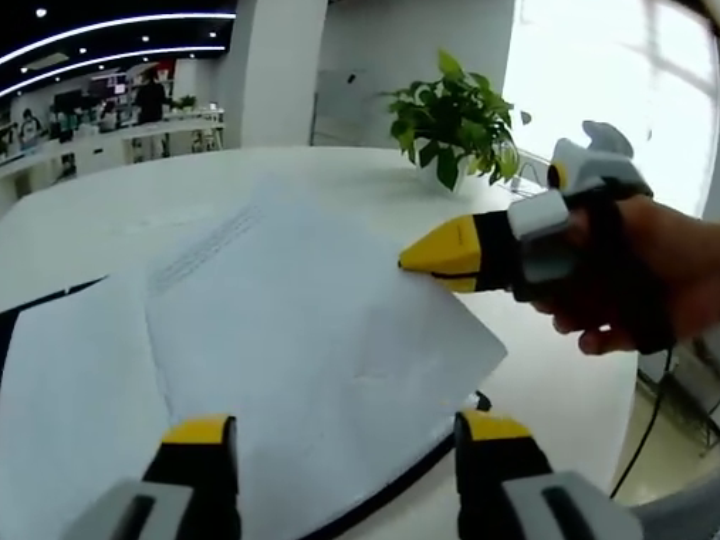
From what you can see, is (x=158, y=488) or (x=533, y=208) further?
(x=533, y=208)

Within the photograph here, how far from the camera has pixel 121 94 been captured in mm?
2814

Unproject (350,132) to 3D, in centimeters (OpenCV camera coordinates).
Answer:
(-9.8, -152.7, 308.4)

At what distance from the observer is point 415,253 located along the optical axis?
16.9 cm

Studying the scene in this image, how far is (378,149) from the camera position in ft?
4.13

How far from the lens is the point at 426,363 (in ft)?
0.51

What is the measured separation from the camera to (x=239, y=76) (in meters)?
2.15

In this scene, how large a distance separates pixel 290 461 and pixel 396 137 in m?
0.80

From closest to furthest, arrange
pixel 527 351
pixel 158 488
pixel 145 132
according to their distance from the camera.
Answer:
pixel 158 488 < pixel 527 351 < pixel 145 132

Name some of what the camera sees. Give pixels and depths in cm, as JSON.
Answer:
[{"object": "white pillar", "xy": [270, 46], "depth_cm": 202.2}]

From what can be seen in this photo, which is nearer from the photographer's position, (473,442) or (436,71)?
(473,442)

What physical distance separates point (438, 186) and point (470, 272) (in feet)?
2.01

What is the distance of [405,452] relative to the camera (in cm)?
14.1

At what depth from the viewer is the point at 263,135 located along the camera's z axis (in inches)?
97.91

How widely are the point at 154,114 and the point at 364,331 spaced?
4626mm

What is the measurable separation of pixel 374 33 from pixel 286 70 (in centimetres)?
116.5

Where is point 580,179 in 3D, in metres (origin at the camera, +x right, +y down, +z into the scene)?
(0.142, -0.059, 0.147)

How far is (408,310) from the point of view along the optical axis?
169 mm
